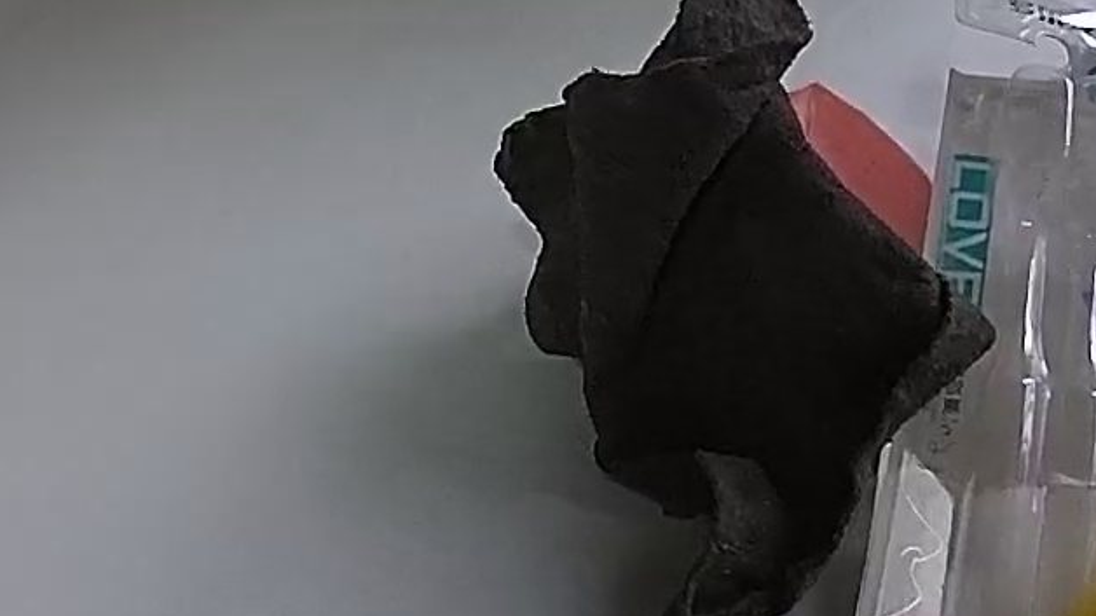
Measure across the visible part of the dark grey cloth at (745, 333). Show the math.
Real span ≈ 9.6 cm
Edge pixels: (595, 73), (851, 515)
Apparent span = √((851 - 595)² + (515 - 73)²) = 511 px
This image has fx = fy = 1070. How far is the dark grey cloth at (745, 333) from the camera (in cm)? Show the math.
Depth = focal length × real span / apparent span = 1070 × 9.6 / 511 = 20.1 cm
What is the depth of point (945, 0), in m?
0.354
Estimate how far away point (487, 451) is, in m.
0.237
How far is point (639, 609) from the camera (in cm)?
21.7
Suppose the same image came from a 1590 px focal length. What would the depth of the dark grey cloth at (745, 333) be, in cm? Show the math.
Depth = focal length × real span / apparent span = 1590 × 9.6 / 511 = 29.9 cm
